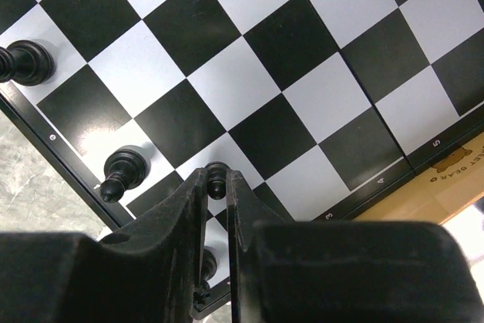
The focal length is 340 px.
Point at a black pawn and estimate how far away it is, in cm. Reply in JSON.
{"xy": [125, 165], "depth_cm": 15.2}
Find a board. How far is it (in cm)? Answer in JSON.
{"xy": [311, 68], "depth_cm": 15.5}
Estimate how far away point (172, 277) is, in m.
0.070
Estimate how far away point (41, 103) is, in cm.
15.3
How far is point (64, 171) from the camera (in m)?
0.161
